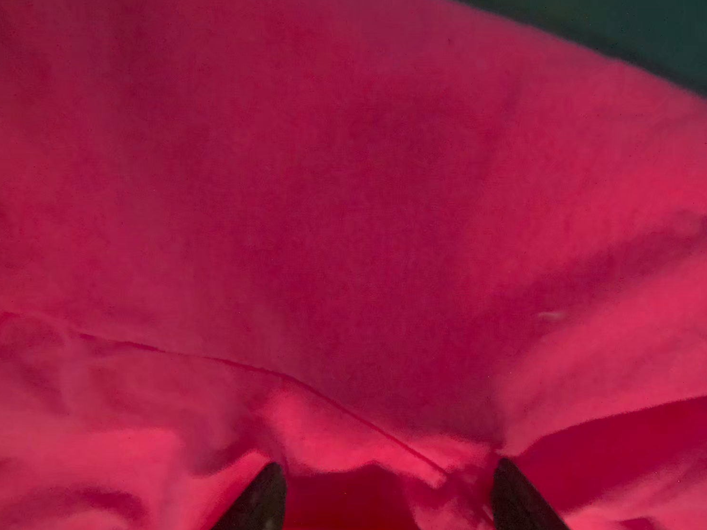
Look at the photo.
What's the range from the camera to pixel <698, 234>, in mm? The camera is 71 millimeters from pixel <698, 234>.
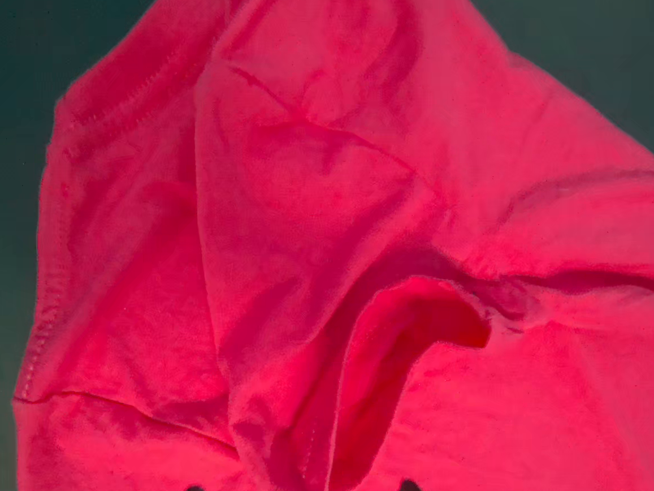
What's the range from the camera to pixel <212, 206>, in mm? The camera is 172 millimeters from pixel <212, 206>.
